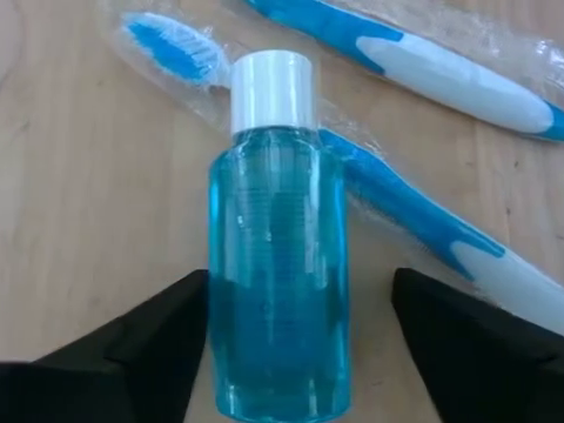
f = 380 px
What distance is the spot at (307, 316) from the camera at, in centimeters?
8.3 centimeters
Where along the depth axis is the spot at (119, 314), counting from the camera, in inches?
4.2 inches
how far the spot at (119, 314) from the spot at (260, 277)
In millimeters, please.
50 millimeters
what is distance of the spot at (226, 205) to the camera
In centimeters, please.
8.7 centimeters
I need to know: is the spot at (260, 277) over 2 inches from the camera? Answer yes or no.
yes
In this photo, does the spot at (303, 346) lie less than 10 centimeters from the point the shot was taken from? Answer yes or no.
yes
